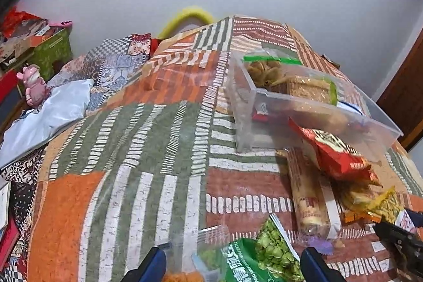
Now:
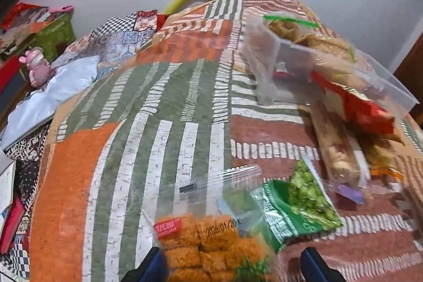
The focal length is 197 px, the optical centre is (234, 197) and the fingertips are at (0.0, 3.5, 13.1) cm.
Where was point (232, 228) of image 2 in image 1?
out of view
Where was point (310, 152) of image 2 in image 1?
[283, 203]
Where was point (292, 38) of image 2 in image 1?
[274, 78]
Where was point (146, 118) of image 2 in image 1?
[129, 170]
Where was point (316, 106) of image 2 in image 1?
[293, 154]
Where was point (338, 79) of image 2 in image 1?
[318, 121]
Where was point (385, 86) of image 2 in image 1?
[368, 121]
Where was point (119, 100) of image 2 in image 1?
[106, 145]
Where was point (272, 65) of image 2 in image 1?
[250, 112]
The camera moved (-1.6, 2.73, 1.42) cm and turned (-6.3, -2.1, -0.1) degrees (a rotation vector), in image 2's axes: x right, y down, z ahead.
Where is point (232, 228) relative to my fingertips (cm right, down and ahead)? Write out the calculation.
In image 1: out of view, so can't triangulate
Depth by eye ≈ 10.8 cm
Right of the camera = (x − centre x) × depth / focal length = (232 − 234) × 10.8 / 197 = -0.1 cm
Down from the camera = (y − centre y) × depth / focal length = (228 − 197) × 10.8 / 197 = 1.7 cm
From the fingertips = (right, down, depth) − fingertips = (-0.1, 1.7, 10.8) − (0.0, 3.5, 13.1) = (-0.1, -1.8, -2.3) cm
Between the fingers? no
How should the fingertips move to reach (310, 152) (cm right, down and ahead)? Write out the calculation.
In image 1: (283, 203)
Lens distortion: too large to triangulate
Depth by eye ≈ 16.8 cm
Right of the camera ≈ 7.0 cm
Down from the camera ≈ -4.1 cm
From the fingertips = (right, down, depth) − fingertips = (7.0, -4.1, 16.8) − (0.0, 3.5, 13.1) = (7.0, -7.6, 3.7) cm
Between the fingers? no
